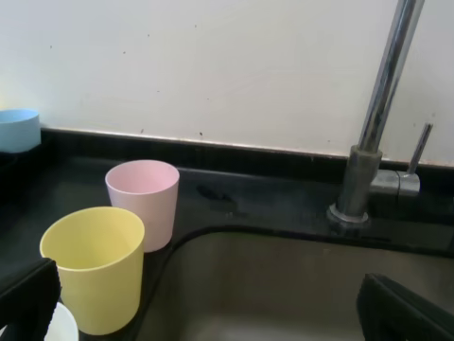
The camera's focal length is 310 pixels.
Input: If you stood opposite the camera facing the lens, which side is the tall faucet at pixel (380, 114) on, right or left?
[A] left
[B] right
Output: A
Input: Pushed sideways the short way to the frame's border, which border does the tall faucet at pixel (380, 114) hit, left or right?
[A] right
[B] left
Output: A
Input: What sign is the pink cup at pixel (144, 202)'s horizontal offset from centre if rightward counts as positive, negative or positive?
[A] positive
[B] negative
Output: B
Input: Which side of the photo, top or bottom, should a crop start from so that the pink cup at pixel (144, 202) disappears before the tall faucet at pixel (380, 114)?
[A] bottom
[B] top
Output: A
Input: With col = int(2 * x / width), which index would the pink cup at pixel (144, 202) get, column 1 or column 0?
[A] column 1
[B] column 0
Output: B
